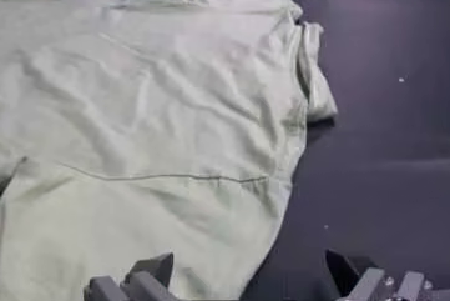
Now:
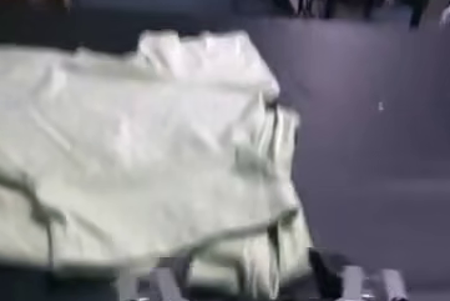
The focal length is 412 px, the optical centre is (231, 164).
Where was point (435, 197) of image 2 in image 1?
out of view
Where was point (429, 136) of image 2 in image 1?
out of view
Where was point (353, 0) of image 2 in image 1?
out of view
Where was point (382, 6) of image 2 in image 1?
out of view
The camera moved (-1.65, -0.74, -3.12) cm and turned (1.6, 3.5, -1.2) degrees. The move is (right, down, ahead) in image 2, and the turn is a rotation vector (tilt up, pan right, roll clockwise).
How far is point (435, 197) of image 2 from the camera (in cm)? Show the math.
Match in image 1: out of view, so can't triangulate
Depth by eye ≈ 34.7 cm
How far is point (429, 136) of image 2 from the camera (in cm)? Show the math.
Match in image 1: out of view, so can't triangulate
Depth by eye ≈ 41.8 cm
